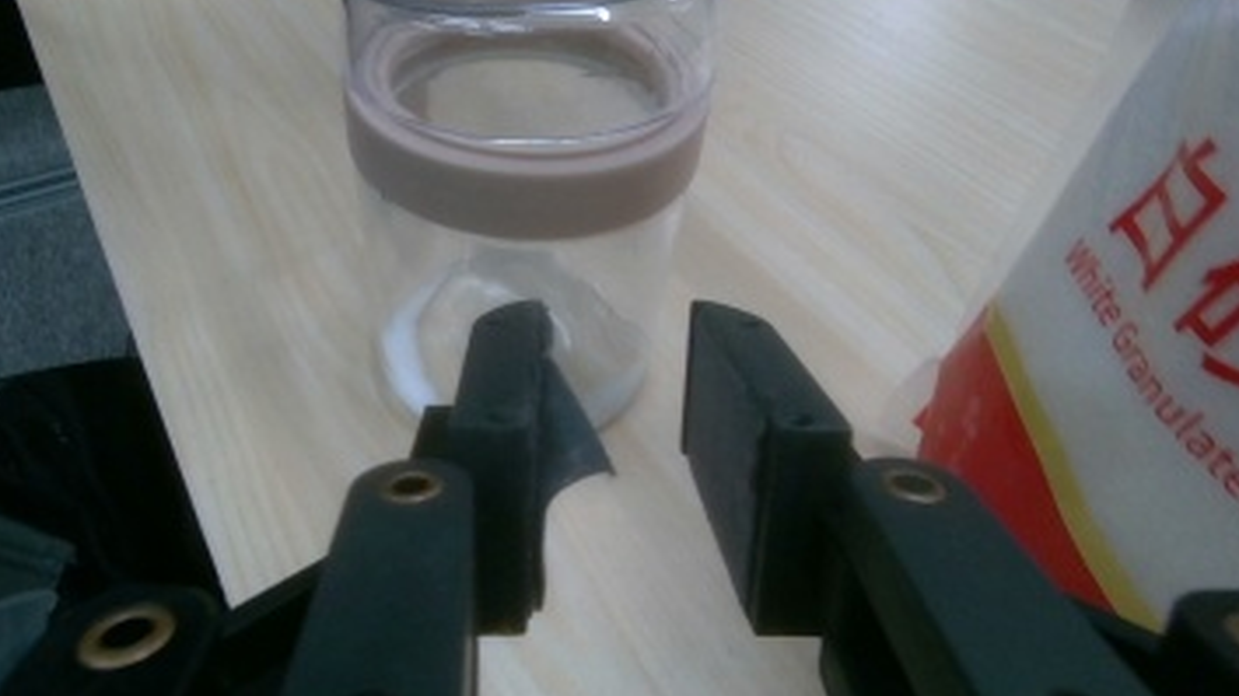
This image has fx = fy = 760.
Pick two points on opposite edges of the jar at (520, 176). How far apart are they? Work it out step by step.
Real span: about 6.7 cm
Endpoints: (362, 176), (691, 176)
Span in the image = 691 - 362 = 329 px
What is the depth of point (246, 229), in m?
0.26
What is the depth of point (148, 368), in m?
0.22
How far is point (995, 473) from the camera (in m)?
0.15
